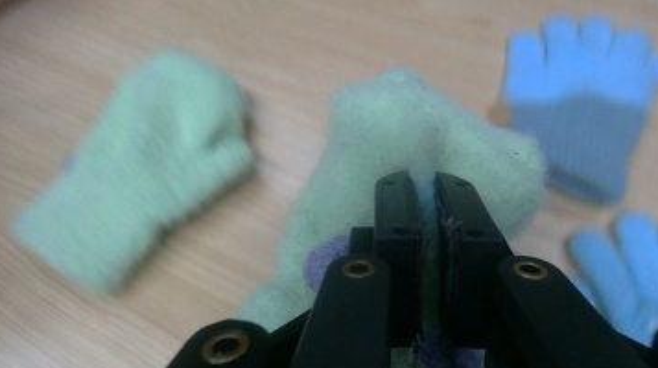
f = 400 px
Question: Please estimate the real-world length of the pale green glove at (x=163, y=155), taking its longest visible dimension. Report lengths in m. Digits only.
Answer: 0.110

Question: Estimate the camera's range to the pale green glove at (x=163, y=155). Report lengths in m. Digits only.
Answer: 0.178

Question: Q: distance between the pale green glove at (x=163, y=155) and the light blue glove at (x=657, y=284)? Report lengths in m. Digits only.
Answer: 0.217

